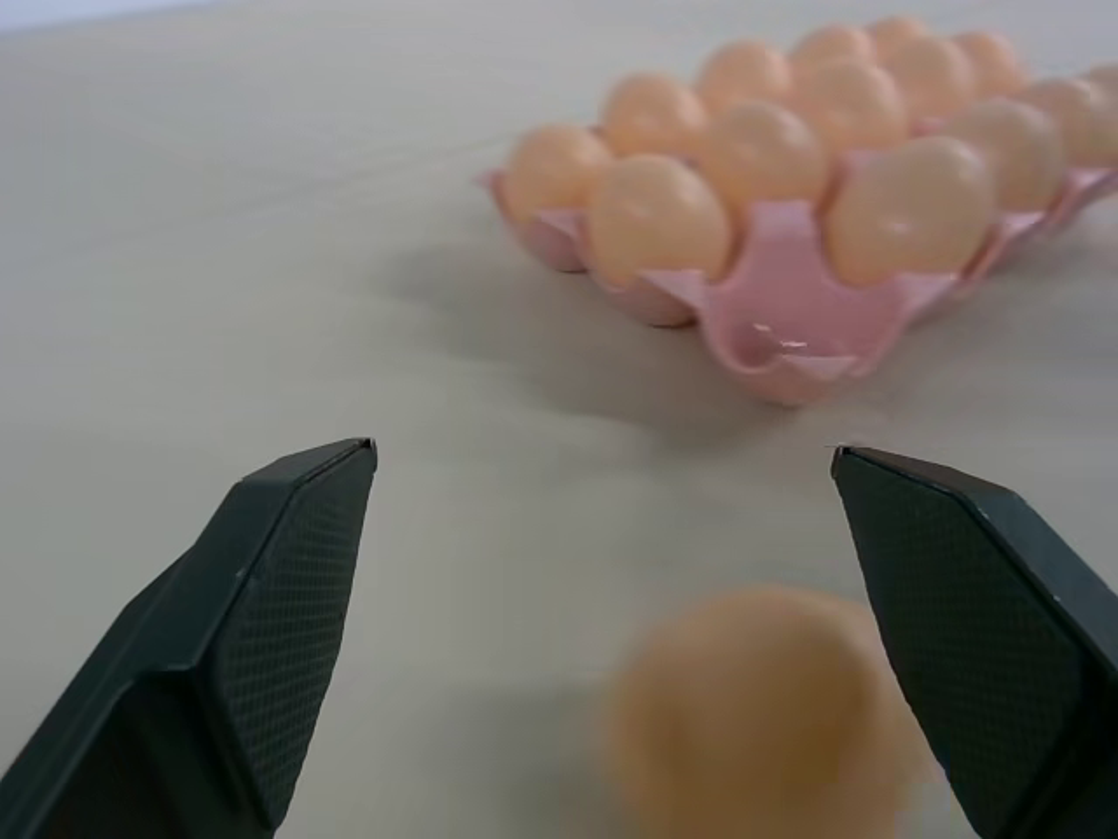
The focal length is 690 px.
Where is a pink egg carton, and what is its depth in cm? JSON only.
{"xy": [793, 332], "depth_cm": 17.4}
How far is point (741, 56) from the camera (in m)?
0.223
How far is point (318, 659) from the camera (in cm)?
7.9
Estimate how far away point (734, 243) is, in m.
0.184
